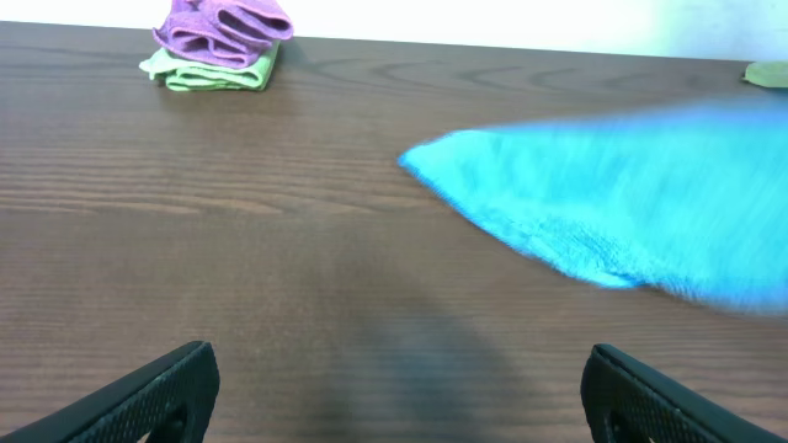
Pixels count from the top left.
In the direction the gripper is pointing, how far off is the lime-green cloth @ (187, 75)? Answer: around 371 millimeters
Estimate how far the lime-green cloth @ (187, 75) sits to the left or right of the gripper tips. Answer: left: 220 millimeters
